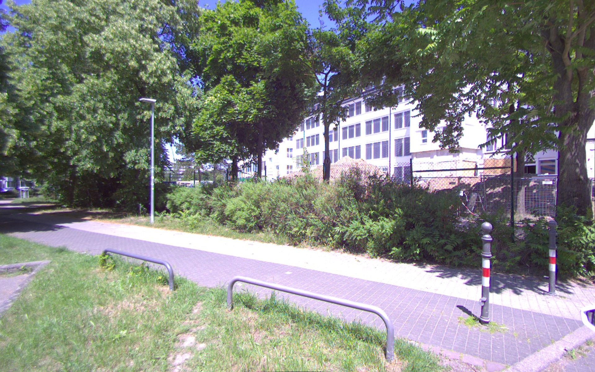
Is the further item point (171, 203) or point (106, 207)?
point (106, 207)

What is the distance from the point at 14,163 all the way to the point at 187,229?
586 centimetres

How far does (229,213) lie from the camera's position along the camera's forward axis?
9.99 metres

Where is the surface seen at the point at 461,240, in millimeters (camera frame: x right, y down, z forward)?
(3408, 1058, 6438)

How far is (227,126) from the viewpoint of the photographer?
11710 millimetres

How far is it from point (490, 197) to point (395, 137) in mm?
32861

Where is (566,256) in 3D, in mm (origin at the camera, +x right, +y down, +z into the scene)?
(4359, 1067, 4981)

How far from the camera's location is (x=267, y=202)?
840cm

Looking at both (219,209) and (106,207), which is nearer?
(219,209)

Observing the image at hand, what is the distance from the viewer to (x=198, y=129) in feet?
36.0

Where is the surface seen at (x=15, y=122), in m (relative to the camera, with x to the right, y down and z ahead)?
(-10.00, -2.21, 10.74)

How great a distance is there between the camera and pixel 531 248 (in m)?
5.73

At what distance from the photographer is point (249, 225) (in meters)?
9.52

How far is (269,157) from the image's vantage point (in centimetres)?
7943

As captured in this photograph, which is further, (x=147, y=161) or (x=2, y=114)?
(x=147, y=161)

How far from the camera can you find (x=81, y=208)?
16.5 meters

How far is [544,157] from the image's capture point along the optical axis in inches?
1464

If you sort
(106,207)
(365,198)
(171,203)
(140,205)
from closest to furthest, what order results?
(365,198) < (171,203) < (140,205) < (106,207)

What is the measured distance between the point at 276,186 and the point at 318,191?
3.99 ft

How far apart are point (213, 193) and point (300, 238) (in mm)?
4453

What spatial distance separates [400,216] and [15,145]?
12.4m

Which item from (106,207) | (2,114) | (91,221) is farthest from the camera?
(106,207)

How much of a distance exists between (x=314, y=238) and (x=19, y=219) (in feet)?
40.8
